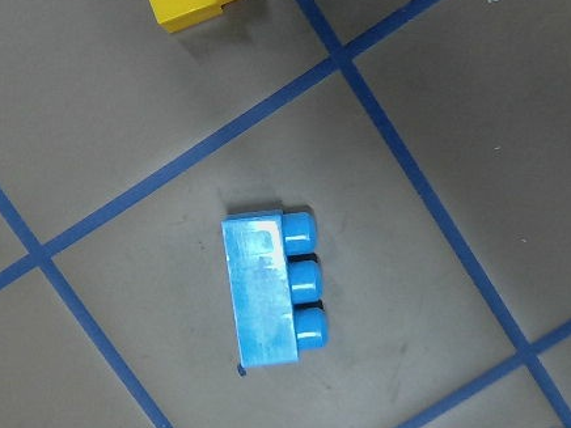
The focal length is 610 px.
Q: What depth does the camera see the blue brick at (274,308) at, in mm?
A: About 381 mm.
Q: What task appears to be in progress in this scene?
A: The task appears to be picking up or sorting toy building bricks.
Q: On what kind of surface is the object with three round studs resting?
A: It is resting on a grey surface marked with a grid of blue lines.
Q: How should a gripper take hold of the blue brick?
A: Grip its flat body gently, avoiding the studs.
